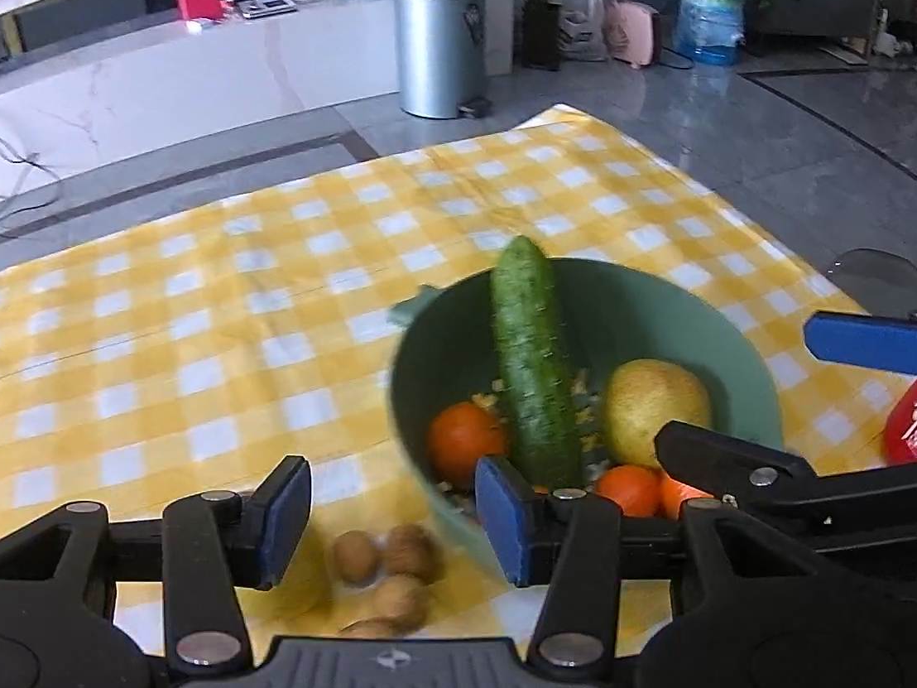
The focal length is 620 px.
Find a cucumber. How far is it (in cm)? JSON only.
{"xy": [543, 440], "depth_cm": 29.5}
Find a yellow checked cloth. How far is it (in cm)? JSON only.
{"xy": [151, 364], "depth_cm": 41.6}
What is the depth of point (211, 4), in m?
1.557
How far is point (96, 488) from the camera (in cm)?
33.9
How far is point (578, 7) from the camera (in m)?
1.881
